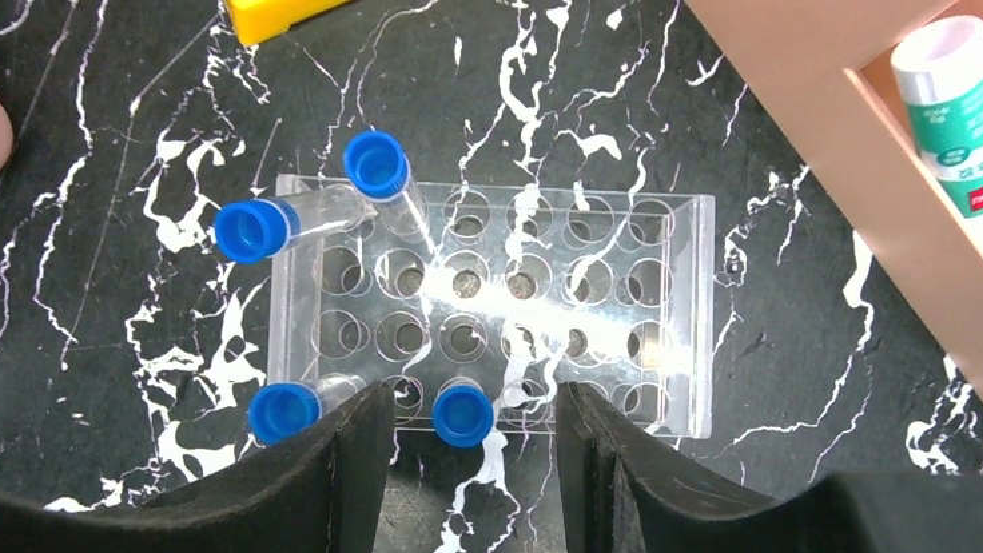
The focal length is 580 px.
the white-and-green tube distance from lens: 15.9 centimetres
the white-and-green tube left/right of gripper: right
